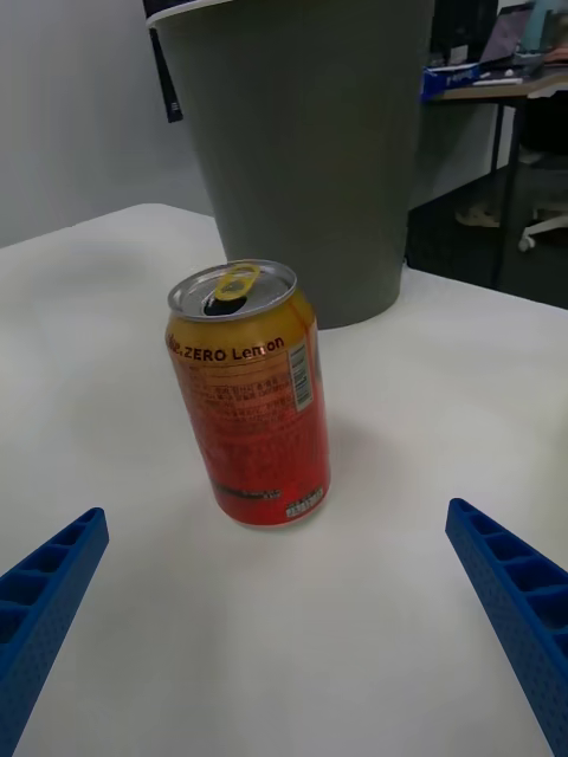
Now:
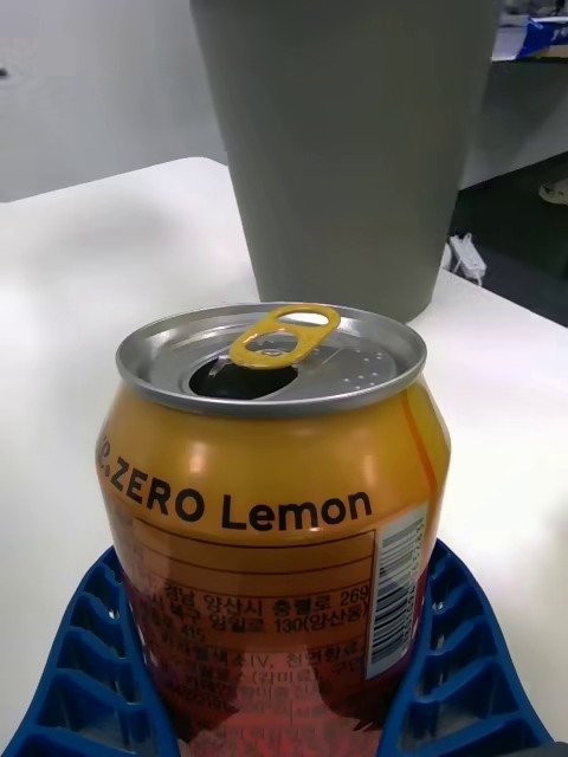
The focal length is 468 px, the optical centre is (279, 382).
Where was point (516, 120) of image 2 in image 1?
[428, 155]
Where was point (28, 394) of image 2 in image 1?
[35, 418]
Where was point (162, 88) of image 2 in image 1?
[100, 148]
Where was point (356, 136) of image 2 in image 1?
[326, 144]
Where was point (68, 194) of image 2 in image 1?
[27, 246]
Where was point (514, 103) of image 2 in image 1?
[424, 141]
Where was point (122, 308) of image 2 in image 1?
[109, 334]
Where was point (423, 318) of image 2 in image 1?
[396, 307]
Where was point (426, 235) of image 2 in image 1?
[391, 230]
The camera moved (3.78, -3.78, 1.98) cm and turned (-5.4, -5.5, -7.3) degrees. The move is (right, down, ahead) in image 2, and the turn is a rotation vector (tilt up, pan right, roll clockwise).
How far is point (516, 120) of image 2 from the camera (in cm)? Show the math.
Match in image 1: (428, 155)
Lens distortion: small
Without the rotation = (428, 155) rotated by (5.4, 5.5, 7.3) degrees = (522, 113)
Disparity in y = 113 - 120 = -7 px, too small to triangulate
Estimated depth ≈ 248.2 cm
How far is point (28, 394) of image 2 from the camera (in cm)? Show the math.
Match in image 1: (35, 418)
Lens distortion: small
Without the rotation = (35, 418) rotated by (5.4, 5.5, 7.3) degrees = (90, 346)
Disparity in x = 90 - 28 = 62 px
Pixels from centre = 90 - 279 = -189 px
Depth = (focal length * move right - pixels from centre * move ahead) / disparity = (468 * 3.78 - (-189) * 1.98) / 62 = (1769.04 - (-374.22)) / 62 = 2143.26 / 62 = 34.6 cm
